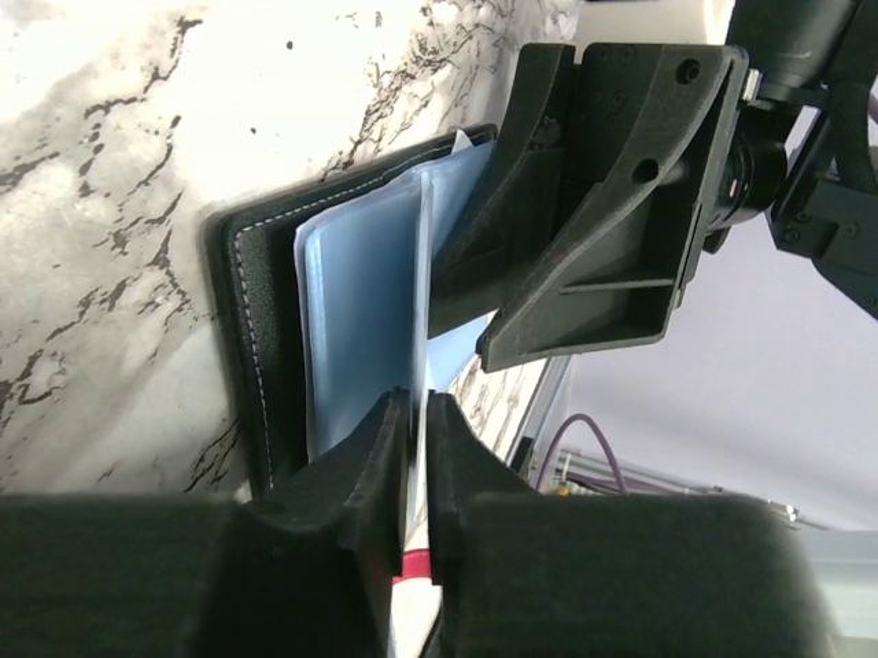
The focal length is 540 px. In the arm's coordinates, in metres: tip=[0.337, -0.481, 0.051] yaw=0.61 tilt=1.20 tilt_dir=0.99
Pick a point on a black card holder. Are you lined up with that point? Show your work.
Black card holder: pixel (251, 239)
Where the gripper would land if it went straight down: (355, 387)
Error right in the image ~ -0.027 m
Error up in the image ~ 0.053 m
Image right, in the arm's axes = (cos(yaw), sin(yaw)) = (cos(0.61), sin(0.61)) = (0.820, 0.573)
Image up, in the arm's axes = (-sin(yaw), cos(yaw)) = (-0.573, 0.820)
Move = error right * image right + error up * image up = -0.027 * (0.820, 0.573) + 0.053 * (-0.573, 0.820) = (-0.053, 0.028) m
Goal = tip + move = (0.337, -0.481) + (-0.053, 0.028) = (0.284, -0.453) m
Length of the move = sqrt((-0.053)**2 + 0.028**2) = 0.060 m
Lined up (within 0.02 m)? 0.060 >= 0.02, so no
